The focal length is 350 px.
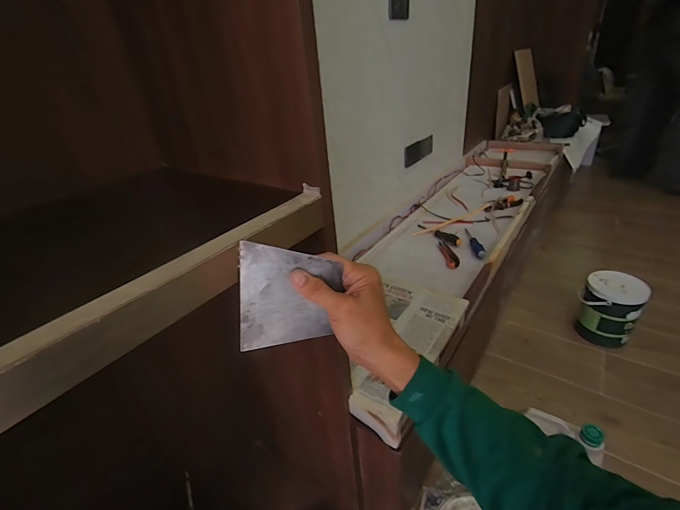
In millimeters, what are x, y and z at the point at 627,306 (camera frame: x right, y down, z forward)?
(880, 157, 1070)

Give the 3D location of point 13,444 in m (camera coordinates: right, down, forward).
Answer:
(-0.488, 0.284, 0.525)

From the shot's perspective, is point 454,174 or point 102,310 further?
point 454,174

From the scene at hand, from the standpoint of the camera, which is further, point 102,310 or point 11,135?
point 11,135

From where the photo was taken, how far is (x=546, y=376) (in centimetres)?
105.7

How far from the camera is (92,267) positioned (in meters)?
0.397

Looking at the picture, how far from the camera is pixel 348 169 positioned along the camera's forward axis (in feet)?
3.329

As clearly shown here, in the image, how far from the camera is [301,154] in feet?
1.297

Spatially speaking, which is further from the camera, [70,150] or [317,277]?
[70,150]

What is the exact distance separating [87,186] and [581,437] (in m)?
1.000

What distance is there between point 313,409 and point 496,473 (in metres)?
0.421

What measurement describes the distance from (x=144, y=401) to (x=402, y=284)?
0.613 meters

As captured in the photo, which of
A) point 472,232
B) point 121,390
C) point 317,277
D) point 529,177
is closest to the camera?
point 317,277

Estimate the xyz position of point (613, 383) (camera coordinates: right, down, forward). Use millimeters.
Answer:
(847, 396, 1083)

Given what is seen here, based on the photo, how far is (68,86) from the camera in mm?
458

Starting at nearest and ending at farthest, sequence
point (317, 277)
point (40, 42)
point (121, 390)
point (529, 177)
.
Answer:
1. point (317, 277)
2. point (40, 42)
3. point (121, 390)
4. point (529, 177)

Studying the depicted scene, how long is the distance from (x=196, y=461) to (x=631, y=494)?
2.542 ft

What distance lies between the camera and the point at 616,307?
1.095m

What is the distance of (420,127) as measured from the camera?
1279 mm

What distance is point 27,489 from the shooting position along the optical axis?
0.525 metres

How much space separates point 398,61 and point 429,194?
53.7 centimetres

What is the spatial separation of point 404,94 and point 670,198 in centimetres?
175.1

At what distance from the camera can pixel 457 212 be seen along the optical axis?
4.173 feet
